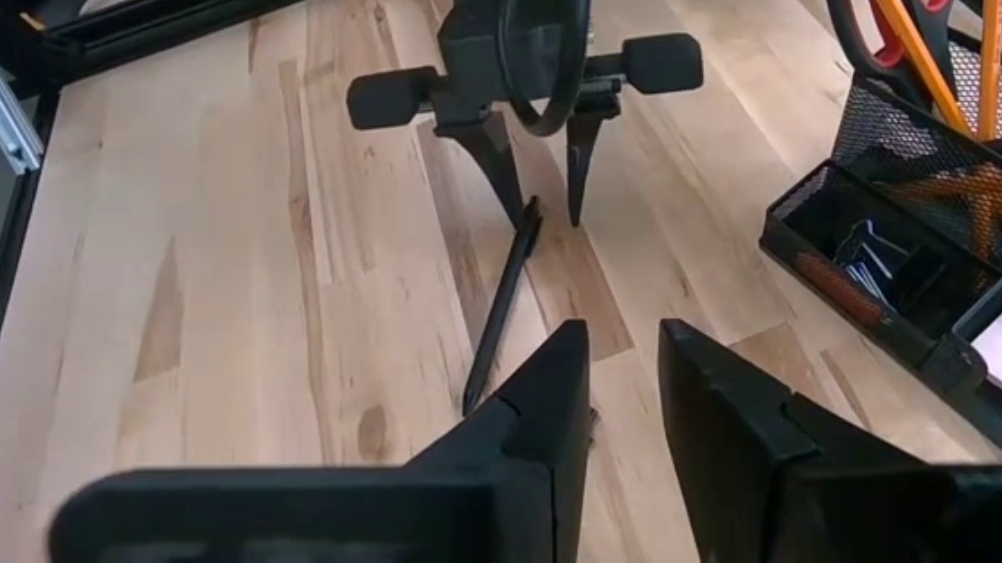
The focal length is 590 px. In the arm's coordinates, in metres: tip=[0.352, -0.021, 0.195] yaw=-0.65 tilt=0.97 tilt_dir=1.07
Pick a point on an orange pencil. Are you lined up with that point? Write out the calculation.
Orange pencil: pixel (983, 132)
Spot straight below the gripper: (688, 518)
Error right in the image ≈ 0.147 m
Error up in the image ≈ 0.141 m
Image right, in the arm's axes = (cos(yaw), sin(yaw)) = (cos(-0.65), sin(-0.65)) = (0.796, -0.605)
Image up, in the arm's axes = (-sin(yaw), cos(yaw)) = (0.605, 0.796)
Move = error right * image right + error up * image up = 0.147 * (0.796, -0.605) + 0.141 * (0.605, 0.796) = (0.202, 0.023) m
New position = tip + move = (0.352, -0.021) + (0.202, 0.023) = (0.554, 0.002) m
Distance to move = sqrt(0.202^2 + 0.023^2) = 0.203 m
Lined up (within 0.02 m)? 0.203 >= 0.02, so no
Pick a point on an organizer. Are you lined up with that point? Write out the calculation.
Organizer: pixel (898, 182)
Spot straight below the gripper: (688, 518)
Error right in the image ≈ 0.121 m
Error up in the image ≈ 0.146 m
Image right, in the arm's axes = (cos(yaw), sin(yaw)) = (cos(-0.65), sin(-0.65)) = (0.796, -0.605)
Image up, in the arm's axes = (-sin(yaw), cos(yaw)) = (0.605, 0.796)
Move = error right * image right + error up * image up = 0.121 * (0.796, -0.605) + 0.146 * (0.605, 0.796) = (0.185, 0.043) m
New position = tip + move = (0.352, -0.021) + (0.185, 0.043) = (0.537, 0.022) m
Distance to move = sqrt(0.185^2 + 0.043^2) = 0.190 m
Lined up (within 0.02 m)? 0.190 >= 0.02, so no
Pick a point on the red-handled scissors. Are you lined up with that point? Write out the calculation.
Red-handled scissors: pixel (882, 65)
Spot straight below the gripper: (688, 518)
Error right in the image ≈ 0.108 m
Error up in the image ≈ 0.169 m
Image right, in the arm's axes = (cos(yaw), sin(yaw)) = (cos(-0.65), sin(-0.65)) = (0.796, -0.605)
Image up, in the arm's axes = (-sin(yaw), cos(yaw)) = (0.605, 0.796)
Move = error right * image right + error up * image up = 0.108 * (0.796, -0.605) + 0.169 * (0.605, 0.796) = (0.188, 0.069) m
New position = tip + move = (0.352, -0.021) + (0.188, 0.069) = (0.540, 0.048) m
Distance to move = sqrt(0.188^2 + 0.069^2) = 0.200 m
Lined up (within 0.02 m)? 0.200 >= 0.02, so no
